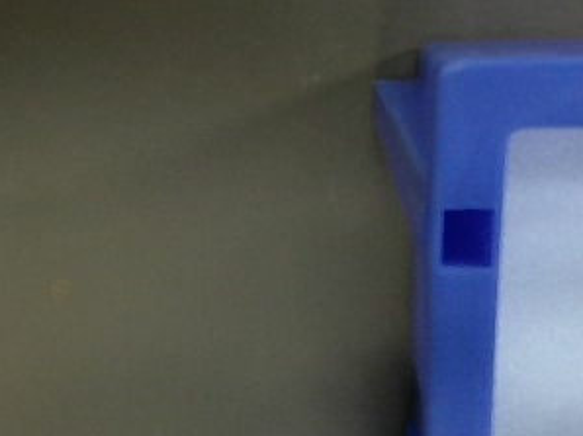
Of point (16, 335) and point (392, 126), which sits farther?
point (16, 335)

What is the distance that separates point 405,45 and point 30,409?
17.8 centimetres

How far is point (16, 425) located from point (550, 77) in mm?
239

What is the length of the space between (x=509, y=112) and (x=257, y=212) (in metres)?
0.153

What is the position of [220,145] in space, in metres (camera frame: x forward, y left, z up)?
(0.288, 0.023, 0.023)

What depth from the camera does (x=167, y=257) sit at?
298 mm

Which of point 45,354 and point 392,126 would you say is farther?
point 45,354

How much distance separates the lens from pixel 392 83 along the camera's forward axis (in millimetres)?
281

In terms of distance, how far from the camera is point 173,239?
297 millimetres

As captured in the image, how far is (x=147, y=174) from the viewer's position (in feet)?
0.955

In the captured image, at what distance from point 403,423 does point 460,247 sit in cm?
17.1

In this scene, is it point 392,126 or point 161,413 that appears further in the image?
point 161,413

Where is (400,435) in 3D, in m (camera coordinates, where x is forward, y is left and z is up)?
(0.313, -0.037, -0.074)

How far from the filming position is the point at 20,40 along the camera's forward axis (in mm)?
280

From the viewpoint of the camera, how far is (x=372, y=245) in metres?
0.296

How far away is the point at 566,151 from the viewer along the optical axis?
0.928 feet

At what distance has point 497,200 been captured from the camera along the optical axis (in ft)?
0.500

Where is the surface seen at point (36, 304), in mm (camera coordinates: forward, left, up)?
(304, 87, -29)

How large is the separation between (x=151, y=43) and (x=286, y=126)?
50mm

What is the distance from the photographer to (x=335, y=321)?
0.303 metres

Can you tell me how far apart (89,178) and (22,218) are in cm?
2.7
